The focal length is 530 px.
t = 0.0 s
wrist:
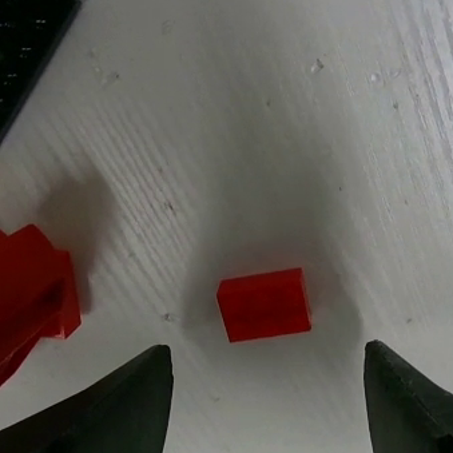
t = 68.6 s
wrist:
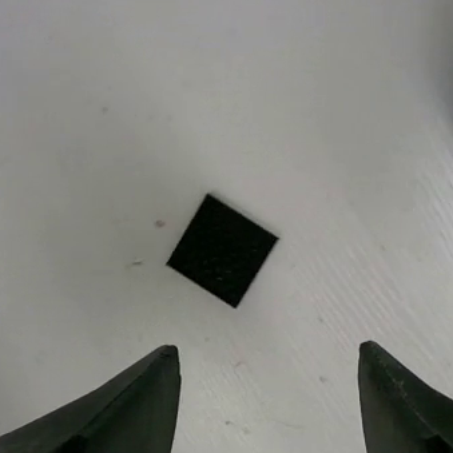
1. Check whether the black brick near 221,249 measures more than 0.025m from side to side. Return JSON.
{"value": true}
